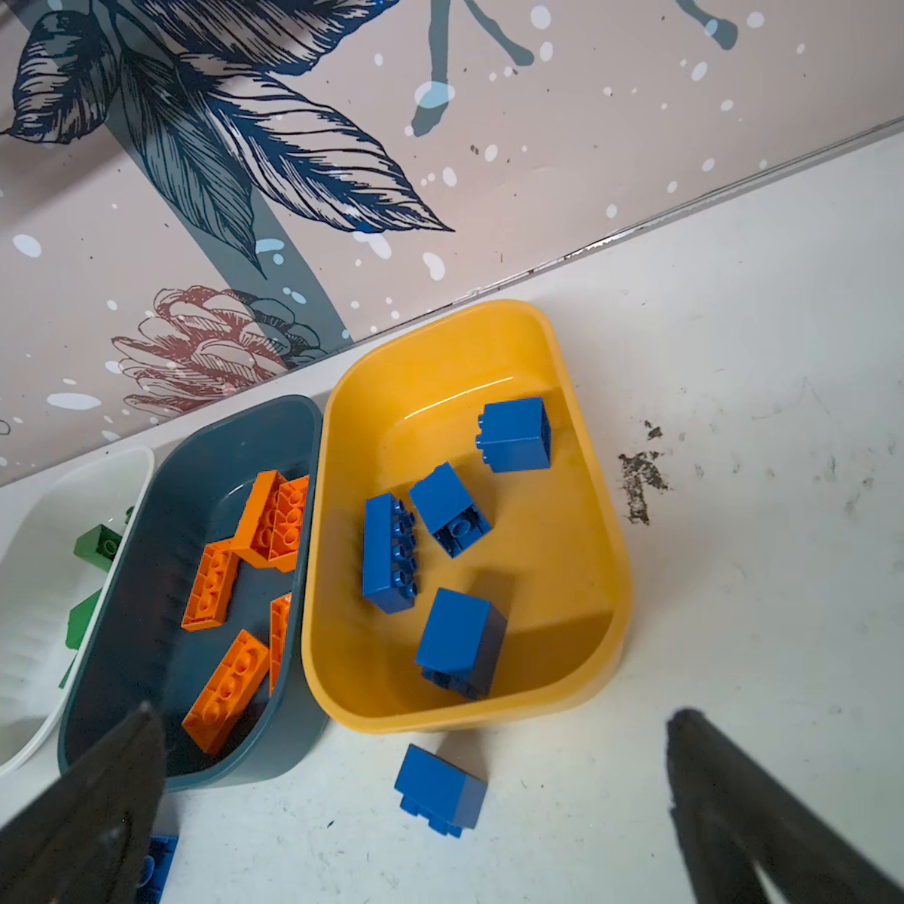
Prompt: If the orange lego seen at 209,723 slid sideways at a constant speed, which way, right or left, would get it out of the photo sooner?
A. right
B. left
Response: B

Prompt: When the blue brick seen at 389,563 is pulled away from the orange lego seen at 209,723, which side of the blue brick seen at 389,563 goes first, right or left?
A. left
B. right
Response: B

